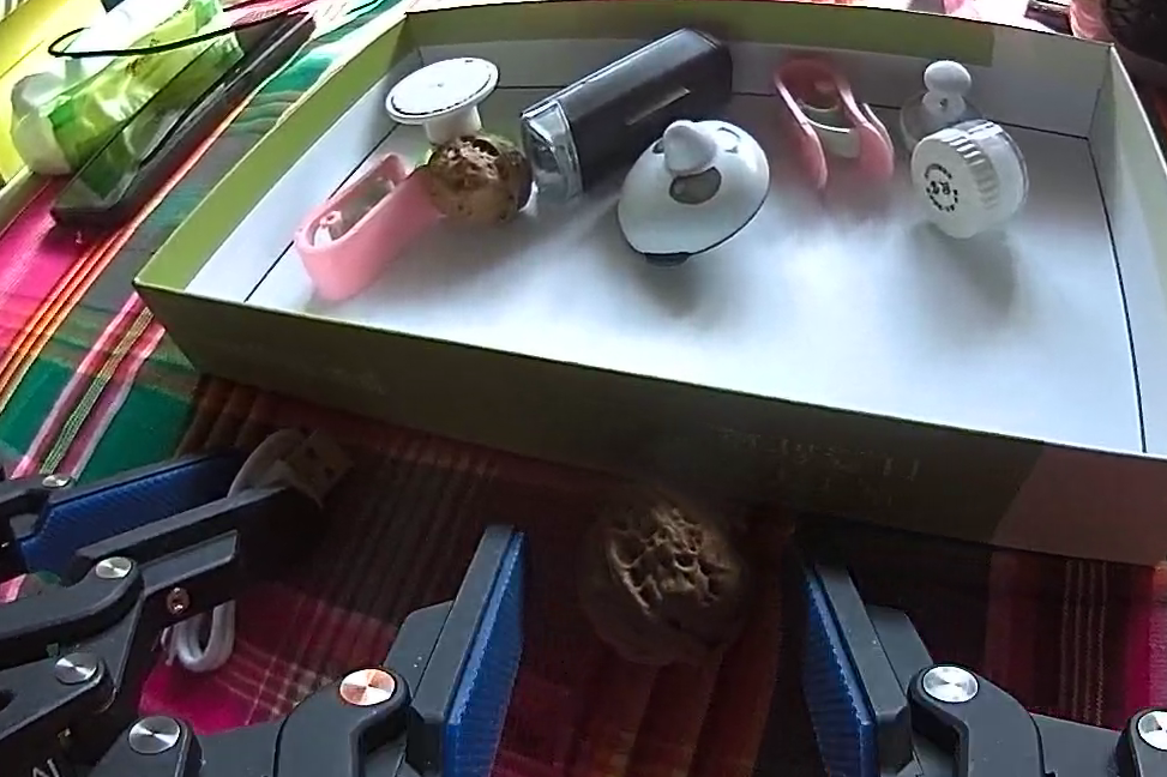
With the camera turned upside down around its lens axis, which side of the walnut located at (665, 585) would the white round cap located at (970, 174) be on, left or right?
left
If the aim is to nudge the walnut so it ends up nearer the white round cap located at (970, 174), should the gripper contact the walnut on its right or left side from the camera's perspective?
left
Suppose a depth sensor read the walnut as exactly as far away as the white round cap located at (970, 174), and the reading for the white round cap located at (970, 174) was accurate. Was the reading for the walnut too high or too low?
too high
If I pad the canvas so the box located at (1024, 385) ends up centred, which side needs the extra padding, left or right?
right
